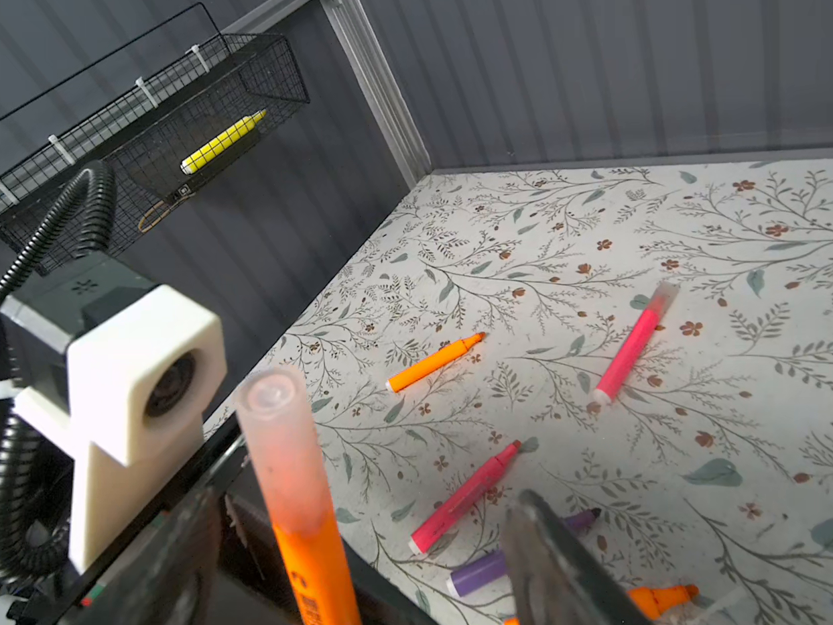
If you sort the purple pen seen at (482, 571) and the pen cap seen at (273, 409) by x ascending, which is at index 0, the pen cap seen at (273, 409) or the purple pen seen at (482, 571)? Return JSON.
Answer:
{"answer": "the pen cap"}
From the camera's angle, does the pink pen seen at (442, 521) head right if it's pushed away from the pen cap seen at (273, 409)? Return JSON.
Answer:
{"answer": "yes"}
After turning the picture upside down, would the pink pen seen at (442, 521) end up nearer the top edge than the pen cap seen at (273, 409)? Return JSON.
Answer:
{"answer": "yes"}
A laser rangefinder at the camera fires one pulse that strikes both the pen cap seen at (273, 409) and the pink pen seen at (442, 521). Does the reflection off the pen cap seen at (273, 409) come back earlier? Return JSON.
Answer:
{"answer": "yes"}
